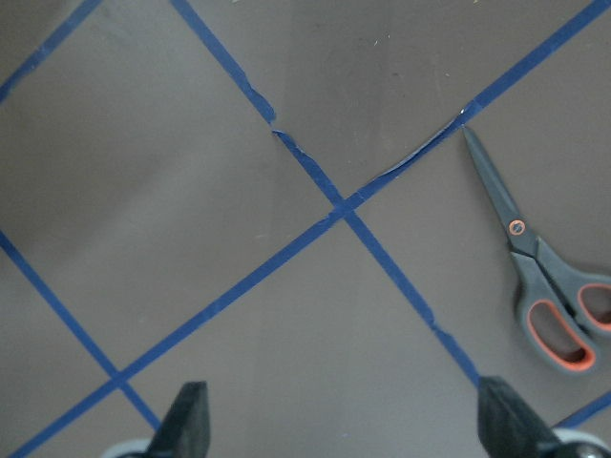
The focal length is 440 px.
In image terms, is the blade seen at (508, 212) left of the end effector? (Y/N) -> N
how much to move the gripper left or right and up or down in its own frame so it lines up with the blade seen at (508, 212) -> right: 13.1cm; up: 5.2cm
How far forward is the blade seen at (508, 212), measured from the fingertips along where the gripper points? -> 16.5cm
